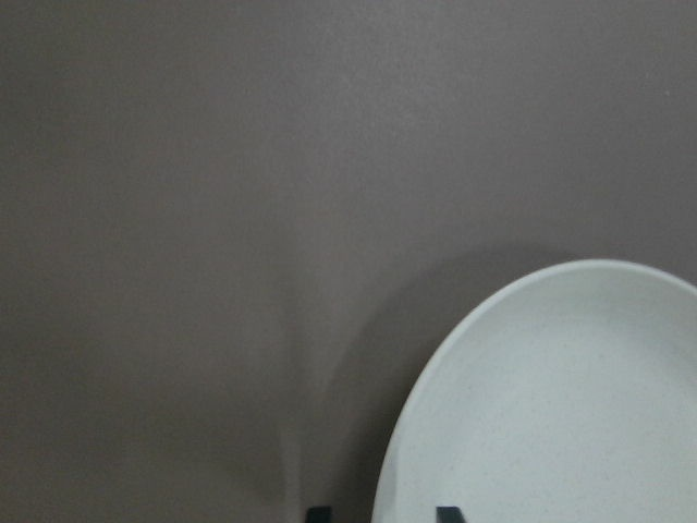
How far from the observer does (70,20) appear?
0.180 metres

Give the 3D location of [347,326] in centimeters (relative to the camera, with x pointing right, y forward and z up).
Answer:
(0.0, 18.7, -2.3)

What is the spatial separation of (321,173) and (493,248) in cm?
7.8

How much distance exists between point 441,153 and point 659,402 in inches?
5.56

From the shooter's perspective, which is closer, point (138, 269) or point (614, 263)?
point (138, 269)

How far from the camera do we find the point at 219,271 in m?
0.178

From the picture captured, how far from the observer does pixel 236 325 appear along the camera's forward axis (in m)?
0.176

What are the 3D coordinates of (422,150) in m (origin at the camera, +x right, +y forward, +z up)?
(0.030, 0.211, 0.047)

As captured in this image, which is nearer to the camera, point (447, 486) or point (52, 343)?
point (52, 343)

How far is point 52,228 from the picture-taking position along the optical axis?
0.542 ft

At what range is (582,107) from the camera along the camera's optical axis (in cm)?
24.1

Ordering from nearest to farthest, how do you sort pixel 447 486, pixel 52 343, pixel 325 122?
pixel 52 343
pixel 447 486
pixel 325 122

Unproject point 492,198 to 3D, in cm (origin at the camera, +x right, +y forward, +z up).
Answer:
(6.1, 21.6, 2.8)

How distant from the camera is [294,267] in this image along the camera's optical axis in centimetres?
18.6

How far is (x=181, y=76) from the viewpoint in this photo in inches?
7.39

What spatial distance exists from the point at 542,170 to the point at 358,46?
3.83 inches

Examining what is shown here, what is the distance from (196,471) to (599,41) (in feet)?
0.869

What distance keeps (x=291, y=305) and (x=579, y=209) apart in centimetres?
13.9

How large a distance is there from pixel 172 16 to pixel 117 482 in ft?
0.541

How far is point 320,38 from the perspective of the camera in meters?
0.208

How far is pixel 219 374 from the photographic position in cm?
17.1

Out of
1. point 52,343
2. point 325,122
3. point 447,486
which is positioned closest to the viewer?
point 52,343

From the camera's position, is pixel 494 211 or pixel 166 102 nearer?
pixel 166 102
